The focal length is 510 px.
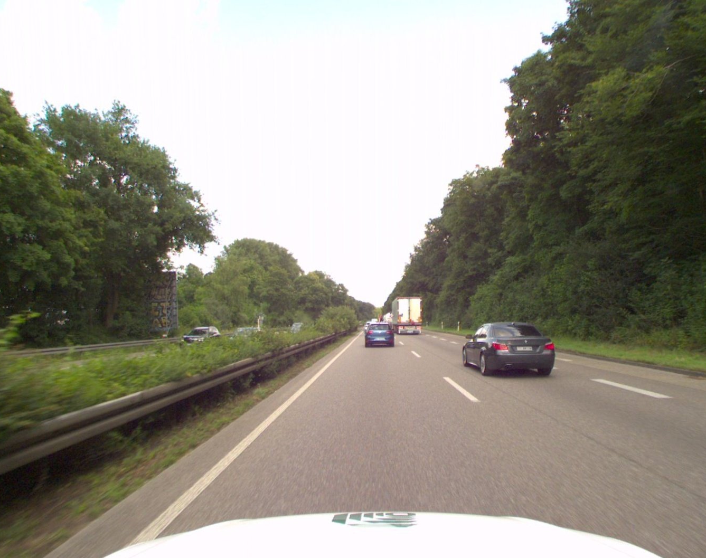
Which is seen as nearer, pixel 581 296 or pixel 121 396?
pixel 121 396

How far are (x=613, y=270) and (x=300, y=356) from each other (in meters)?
15.5

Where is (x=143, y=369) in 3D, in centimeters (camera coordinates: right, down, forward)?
(-267, 116, 656)

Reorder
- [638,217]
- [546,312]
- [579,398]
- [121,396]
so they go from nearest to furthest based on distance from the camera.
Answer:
1. [121,396]
2. [579,398]
3. [638,217]
4. [546,312]

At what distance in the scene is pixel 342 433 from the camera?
6.79m

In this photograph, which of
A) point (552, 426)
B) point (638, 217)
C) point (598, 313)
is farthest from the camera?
point (598, 313)

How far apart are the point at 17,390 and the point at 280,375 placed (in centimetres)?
1057

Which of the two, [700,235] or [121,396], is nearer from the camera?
[121,396]

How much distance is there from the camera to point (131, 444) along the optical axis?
5714mm

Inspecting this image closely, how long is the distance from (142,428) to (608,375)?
11.2m

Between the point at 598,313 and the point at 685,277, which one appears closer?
the point at 685,277

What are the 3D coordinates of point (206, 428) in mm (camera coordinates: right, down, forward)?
(-2073, 2120, 7197)

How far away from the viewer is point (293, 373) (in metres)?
14.7

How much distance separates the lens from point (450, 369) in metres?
15.3

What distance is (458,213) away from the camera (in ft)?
214

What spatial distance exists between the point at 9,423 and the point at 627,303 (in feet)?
82.1

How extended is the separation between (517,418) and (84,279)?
3202 cm

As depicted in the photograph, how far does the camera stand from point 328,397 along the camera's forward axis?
10.2m

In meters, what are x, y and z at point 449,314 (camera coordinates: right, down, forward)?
(14.13, 5.29, 74.28)

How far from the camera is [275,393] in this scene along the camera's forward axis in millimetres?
10778

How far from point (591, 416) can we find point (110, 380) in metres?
6.72

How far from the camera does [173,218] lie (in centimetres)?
3723

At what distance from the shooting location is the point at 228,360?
9.41 m
